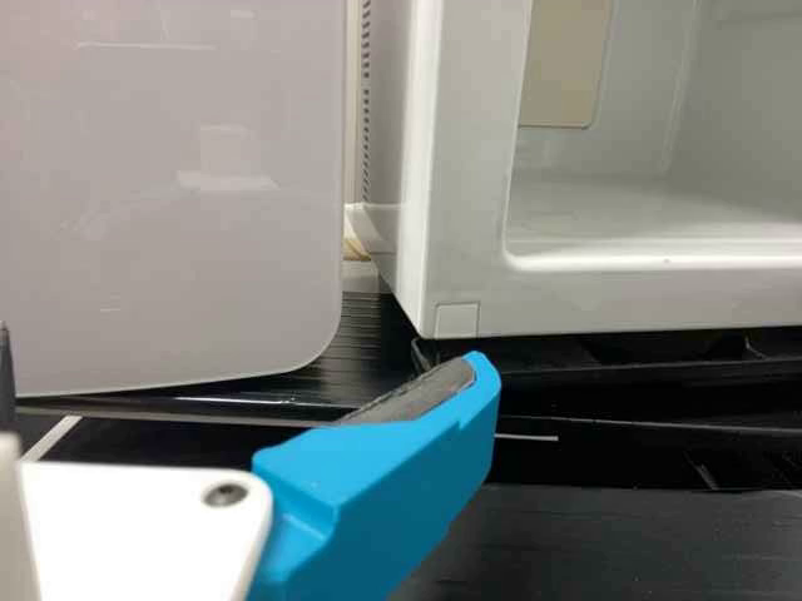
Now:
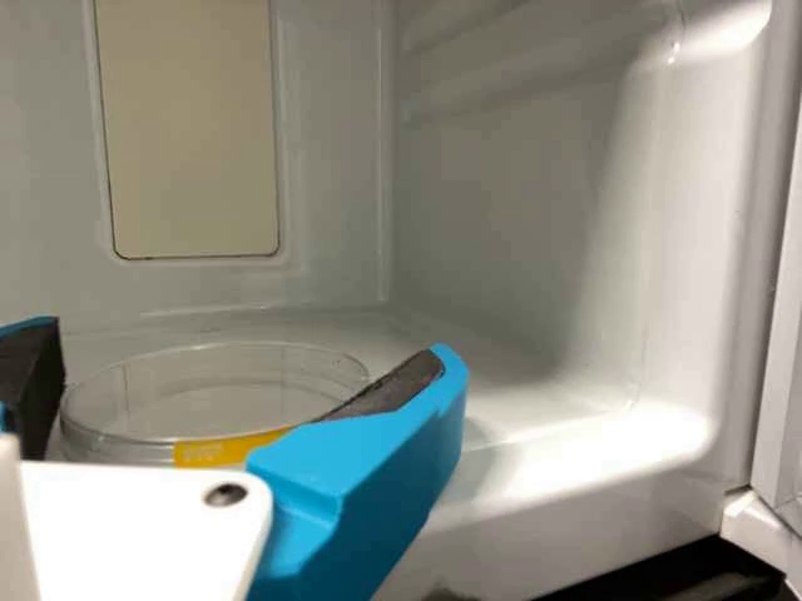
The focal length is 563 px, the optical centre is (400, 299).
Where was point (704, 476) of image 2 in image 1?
out of view
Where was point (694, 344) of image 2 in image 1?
out of view
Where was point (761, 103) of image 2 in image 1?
out of view
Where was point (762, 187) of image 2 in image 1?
out of view
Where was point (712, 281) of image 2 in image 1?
out of view
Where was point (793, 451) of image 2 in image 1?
out of view
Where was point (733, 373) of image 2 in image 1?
out of view
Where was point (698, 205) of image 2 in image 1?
out of view
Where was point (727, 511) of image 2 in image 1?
out of view
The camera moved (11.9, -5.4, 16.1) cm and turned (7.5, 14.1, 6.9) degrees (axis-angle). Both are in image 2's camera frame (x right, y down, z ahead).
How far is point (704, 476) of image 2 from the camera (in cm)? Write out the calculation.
Match in image 1: out of view, so can't triangulate
Depth by eye: about 17.4 cm
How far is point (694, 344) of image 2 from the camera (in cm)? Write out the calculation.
Match in image 1: out of view, so can't triangulate
Depth by eye: about 18.0 cm
